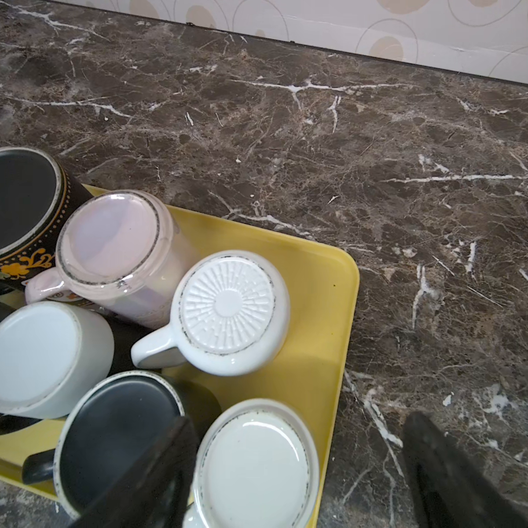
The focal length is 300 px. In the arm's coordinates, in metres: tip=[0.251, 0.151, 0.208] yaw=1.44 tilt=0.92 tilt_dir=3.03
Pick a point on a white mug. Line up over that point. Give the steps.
White mug: at (258, 461)
Going straight down, the gripper lands at: (300, 421)
Offset right in the image ≈ -0.027 m
Offset up in the image ≈ -0.022 m
Image right, in the arm's axes = (cos(yaw), sin(yaw)) = (cos(1.44), sin(1.44)) = (0.130, 0.991)
Image up, in the arm's axes = (-sin(yaw), cos(yaw)) = (-0.991, 0.130)
Move = offset right × image right + offset up × image up = -0.027 × (0.130, 0.991) + (-0.022) × (-0.991, 0.130) = (0.018, -0.030) m
New position = tip + move = (0.251, 0.151) + (0.018, -0.030) = (0.269, 0.121) m
Length of the move = √(0.018² + (-0.030)²) = 0.035 m
Lined up already (within 0.02 m)? 0.035 ≥ 0.02, so no
